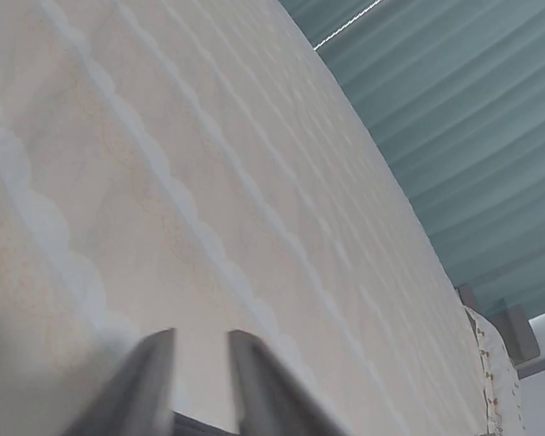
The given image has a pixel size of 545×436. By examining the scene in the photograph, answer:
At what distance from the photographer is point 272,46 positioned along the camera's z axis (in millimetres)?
513

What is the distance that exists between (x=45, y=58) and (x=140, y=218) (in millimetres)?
98

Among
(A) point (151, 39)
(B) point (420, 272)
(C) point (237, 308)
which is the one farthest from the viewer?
(B) point (420, 272)

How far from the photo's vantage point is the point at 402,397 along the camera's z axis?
34.9cm

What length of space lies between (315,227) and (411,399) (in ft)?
0.828

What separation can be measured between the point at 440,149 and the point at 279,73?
1134 millimetres

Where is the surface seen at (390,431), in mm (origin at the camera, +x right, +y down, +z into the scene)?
(120, 205, 293)

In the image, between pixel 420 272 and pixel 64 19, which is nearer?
pixel 64 19

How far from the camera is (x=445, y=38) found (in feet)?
3.722

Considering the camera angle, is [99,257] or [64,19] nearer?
[99,257]

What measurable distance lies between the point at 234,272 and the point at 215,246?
0.061 feet

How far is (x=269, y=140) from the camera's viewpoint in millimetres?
317

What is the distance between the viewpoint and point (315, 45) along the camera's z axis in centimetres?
126.4

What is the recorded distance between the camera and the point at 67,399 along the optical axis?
0.091 meters

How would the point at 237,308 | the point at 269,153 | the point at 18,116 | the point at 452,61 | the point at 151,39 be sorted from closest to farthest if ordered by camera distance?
the point at 18,116
the point at 237,308
the point at 151,39
the point at 269,153
the point at 452,61

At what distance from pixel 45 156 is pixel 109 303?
6.7cm

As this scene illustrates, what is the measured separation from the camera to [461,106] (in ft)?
4.085

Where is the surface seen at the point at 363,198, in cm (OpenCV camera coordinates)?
(14.8, -3.0, 53.9)

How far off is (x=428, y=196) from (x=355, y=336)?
1328 mm

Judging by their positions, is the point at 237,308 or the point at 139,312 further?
the point at 237,308

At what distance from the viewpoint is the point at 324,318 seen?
0.265 metres

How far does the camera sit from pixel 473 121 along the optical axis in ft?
4.137

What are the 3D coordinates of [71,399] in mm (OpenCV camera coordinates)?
(-64, 65, 92)
